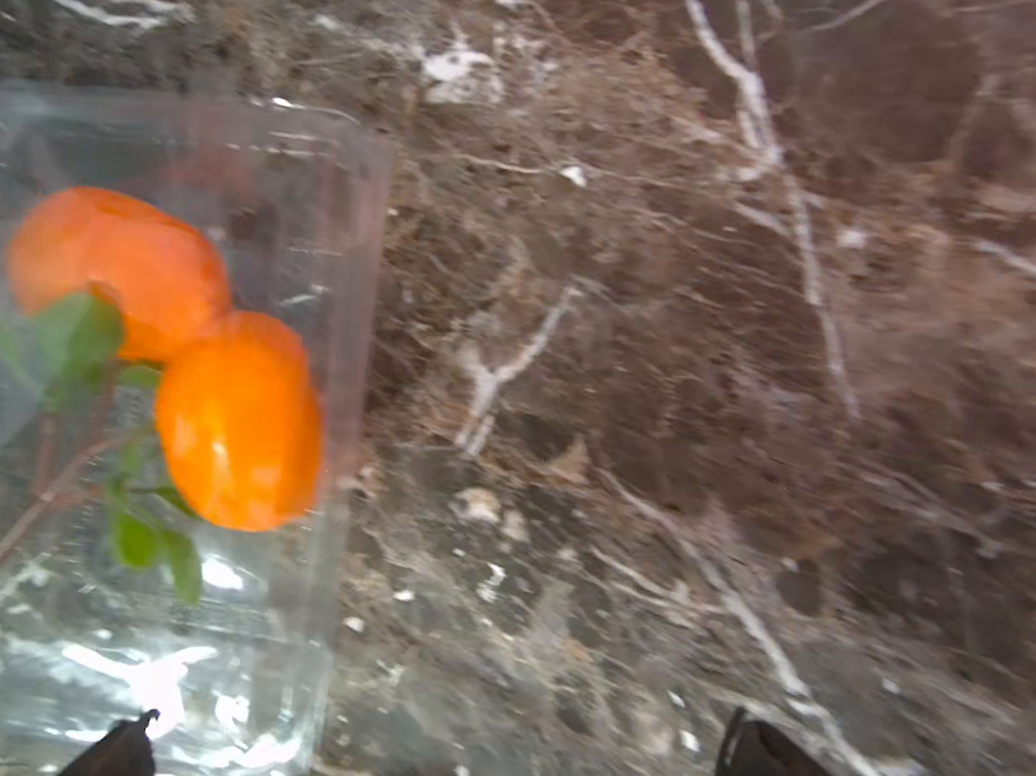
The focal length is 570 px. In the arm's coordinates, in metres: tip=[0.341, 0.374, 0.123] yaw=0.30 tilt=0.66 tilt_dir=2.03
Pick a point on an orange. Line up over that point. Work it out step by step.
Orange: at (236, 405)
Spot straight below the gripper: (475, 638)
Gap right in the picture: about -0.062 m
Gap up in the picture: about 0.065 m
Picture right, in the arm's axes = (cos(yaw), sin(yaw)) = (cos(0.30), sin(0.30)) = (0.955, 0.296)
Picture up, in the arm's axes = (-sin(yaw), cos(yaw)) = (-0.296, 0.955)
Move = gap right * picture right + gap up * picture up = -0.062 * (0.955, 0.296) + 0.065 * (-0.296, 0.955) = (-0.078, 0.044) m
Goal = tip + move = (0.341, 0.374) + (-0.078, 0.044) = (0.263, 0.418) m
Length of the move = sqrt((-0.078)^2 + 0.044^2) = 0.090 m
Lined up already (within 0.02 m)? 0.090 >= 0.02, so no
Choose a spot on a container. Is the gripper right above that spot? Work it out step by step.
Container: at (60, 644)
Spot straight below the gripper: (475, 638)
Gap right in the picture: about -0.155 m
Gap up in the picture: about -0.006 m
Picture right, in the arm's axes = (cos(yaw), sin(yaw)) = (cos(0.30), sin(0.30)) = (0.955, 0.296)
Picture up, in the arm's axes = (-sin(yaw), cos(yaw)) = (-0.296, 0.955)
Move = gap right * picture right + gap up * picture up = -0.155 * (0.955, 0.296) + (-0.006) * (-0.296, 0.955) = (-0.146, -0.052) m
Goal = tip + move = (0.341, 0.374) + (-0.146, -0.052) = (0.195, 0.322) m
Length of the move = sqrt((-0.146)^2 + (-0.052)^2) = 0.155 m
Lined up (within 0.02 m)? 0.155 >= 0.02, so no
